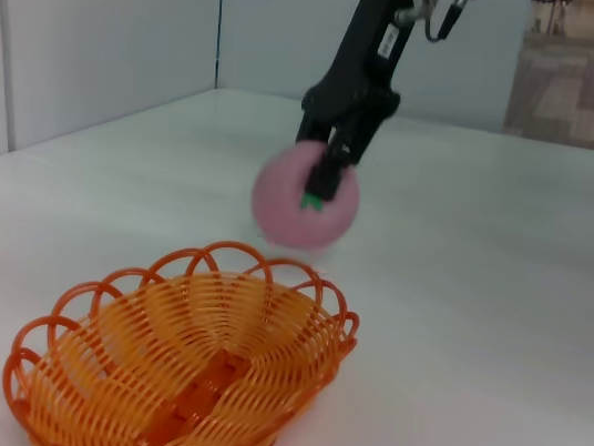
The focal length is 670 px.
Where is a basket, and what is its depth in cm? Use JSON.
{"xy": [185, 363], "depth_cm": 31.1}
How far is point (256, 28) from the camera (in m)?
0.867
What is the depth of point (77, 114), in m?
0.677
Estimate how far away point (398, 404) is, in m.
0.307
